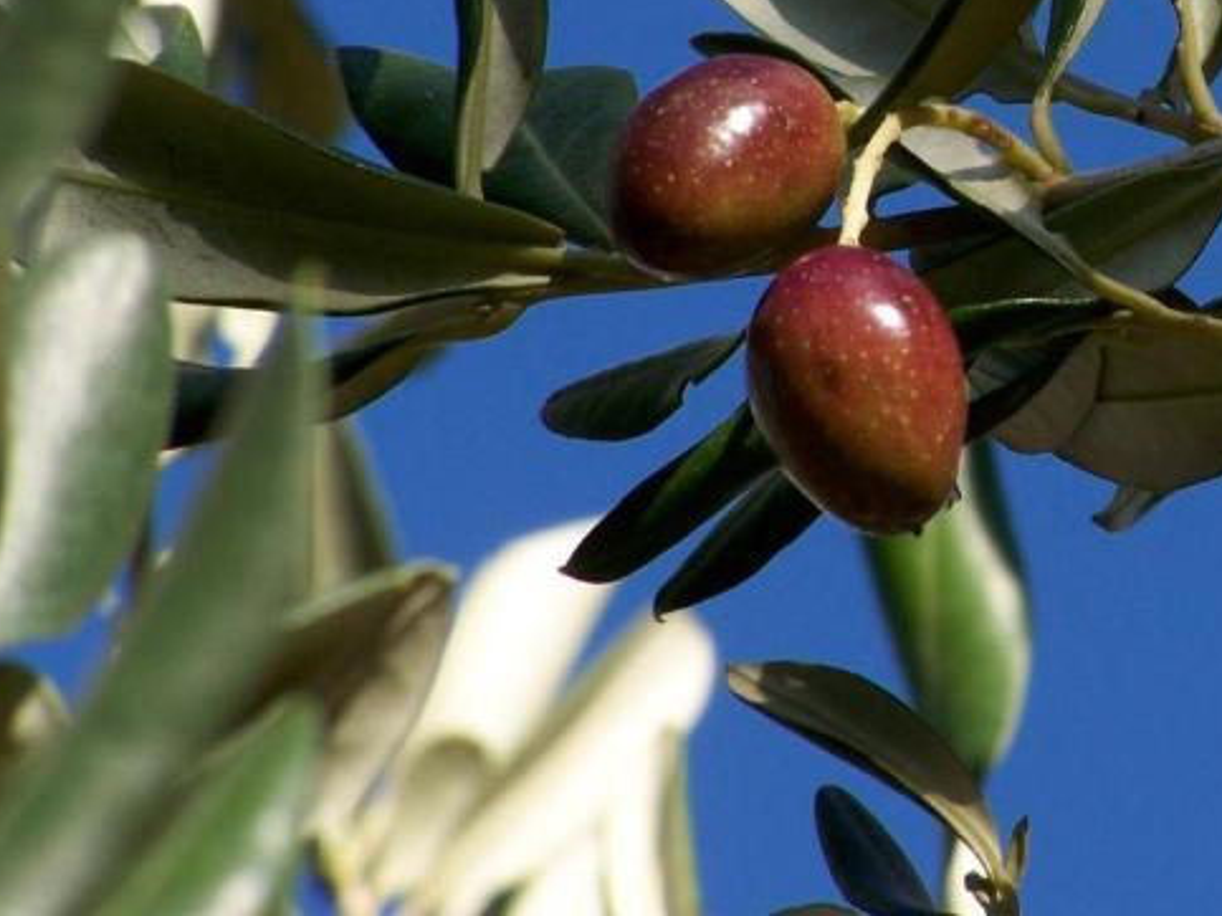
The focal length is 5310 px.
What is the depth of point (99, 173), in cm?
37.9
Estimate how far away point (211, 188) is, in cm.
38.4
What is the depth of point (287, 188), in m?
0.386
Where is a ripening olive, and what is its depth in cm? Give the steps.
Position in the image: (858, 388)
Edge pixels: (815, 251), (907, 530)
Size in pixels = √((907 - 815)² + (530 - 251)²) = 294 px
Actual size ≈ 2.1 cm
Distance = focal length · actual size / size in pixels = 5310 · 2.1 / 294 = 37.9 cm
